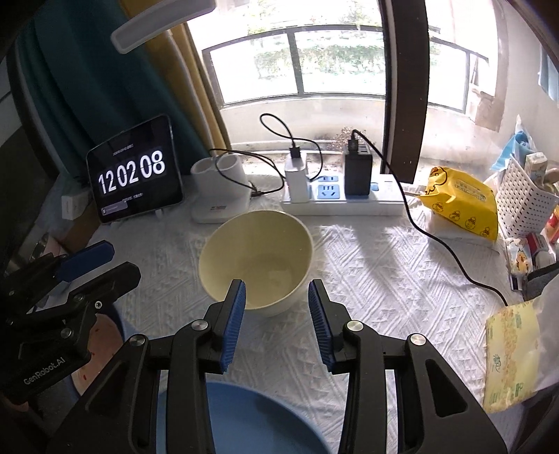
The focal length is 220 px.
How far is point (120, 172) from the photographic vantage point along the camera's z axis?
0.35 metres

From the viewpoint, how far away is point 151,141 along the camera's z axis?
0.33 m

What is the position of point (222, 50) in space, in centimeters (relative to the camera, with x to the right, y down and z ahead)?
(-45.3, -149.9, 130.4)

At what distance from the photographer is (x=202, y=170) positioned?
0.35 m

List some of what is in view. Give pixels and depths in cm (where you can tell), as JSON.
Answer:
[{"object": "blue dish", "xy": [252, 419]}, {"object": "tablet clock", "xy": [135, 171], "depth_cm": 35.1}, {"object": "pale yellow bowl", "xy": [257, 260], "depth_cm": 26.9}, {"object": "yellow packet", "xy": [510, 356]}, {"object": "yellow pack", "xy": [461, 203]}, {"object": "white holder", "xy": [220, 189], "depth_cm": 34.1}]

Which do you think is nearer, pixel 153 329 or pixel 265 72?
pixel 153 329

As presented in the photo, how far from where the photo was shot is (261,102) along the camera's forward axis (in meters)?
1.61

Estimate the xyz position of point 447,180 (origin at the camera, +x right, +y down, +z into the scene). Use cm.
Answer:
(23.6, -6.7, 22.3)

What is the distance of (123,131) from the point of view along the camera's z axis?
32.4 centimetres

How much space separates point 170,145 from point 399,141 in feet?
1.42

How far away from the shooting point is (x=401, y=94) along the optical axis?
0.27 m

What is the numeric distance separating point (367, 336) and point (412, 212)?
28.1 centimetres

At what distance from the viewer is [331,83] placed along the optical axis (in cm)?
142.2

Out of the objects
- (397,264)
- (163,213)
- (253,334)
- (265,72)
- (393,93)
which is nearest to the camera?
(253,334)

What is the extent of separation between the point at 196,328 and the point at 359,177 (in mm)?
262

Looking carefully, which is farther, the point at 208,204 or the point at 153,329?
the point at 208,204

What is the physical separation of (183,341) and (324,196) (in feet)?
0.89

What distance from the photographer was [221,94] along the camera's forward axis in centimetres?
165.3
